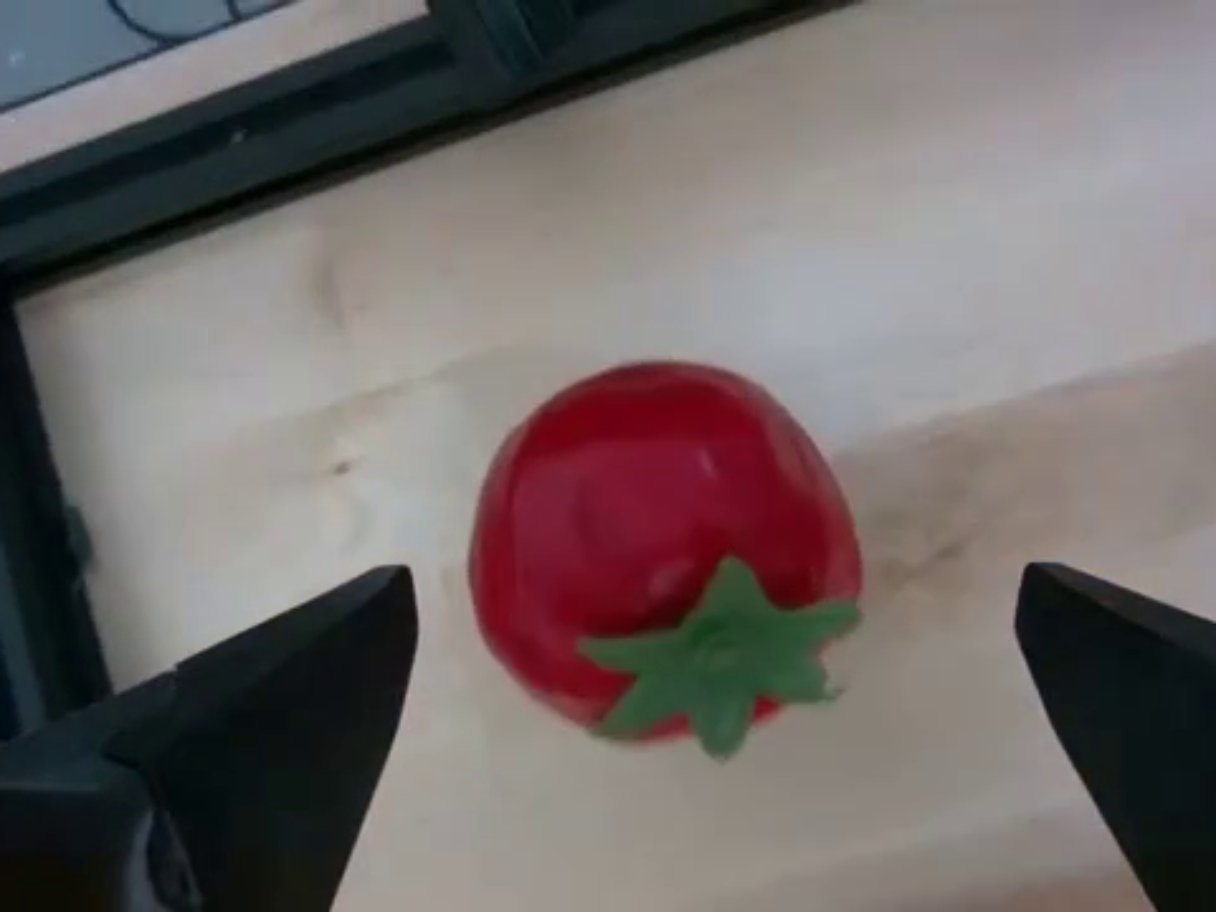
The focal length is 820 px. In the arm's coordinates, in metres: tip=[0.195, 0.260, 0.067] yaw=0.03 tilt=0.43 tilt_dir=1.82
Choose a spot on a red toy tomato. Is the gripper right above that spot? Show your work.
Red toy tomato: pixel (659, 571)
Going straight down, the gripper lands at: (718, 600)
Gap right in the image: about -0.009 m
Gap up in the image: about 0.004 m
Image right, in the arm's axes = (cos(yaw), sin(yaw)) = (cos(0.03), sin(0.03)) = (1.000, 0.030)
Image up, in the arm's axes = (-sin(yaw), cos(yaw)) = (-0.030, 1.000)
Move = gap right * image right + gap up * image up = -0.009 * (1.000, 0.030) + 0.004 * (-0.030, 1.000) = (-0.009, 0.004) m
Target = tip + move = (0.195, 0.260) + (-0.009, 0.004) = (0.186, 0.264) m
Length of the move = sqrt((-0.009)^2 + 0.004^2) = 0.010 m
Lined up (within 0.02 m)? 0.010 < 0.02, so yes
